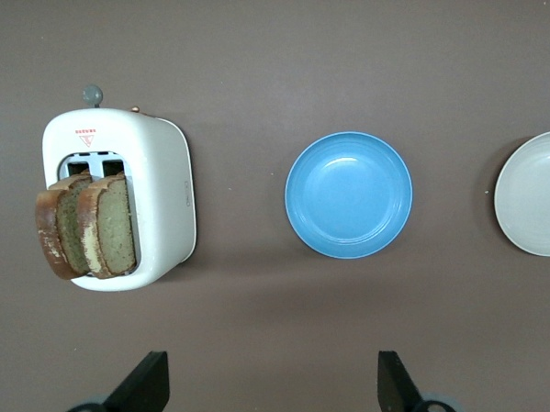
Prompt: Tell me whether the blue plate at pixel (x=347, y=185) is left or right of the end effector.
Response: right

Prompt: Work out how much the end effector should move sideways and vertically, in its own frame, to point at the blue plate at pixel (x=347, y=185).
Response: 9.1 centimeters to the right and 8.8 centimeters up

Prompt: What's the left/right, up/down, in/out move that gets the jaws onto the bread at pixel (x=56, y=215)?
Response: 23.1 centimeters to the left, 5.4 centimeters up and 19.5 centimeters forward

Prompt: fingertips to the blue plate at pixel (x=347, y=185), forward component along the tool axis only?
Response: approximately 41.4 centimeters

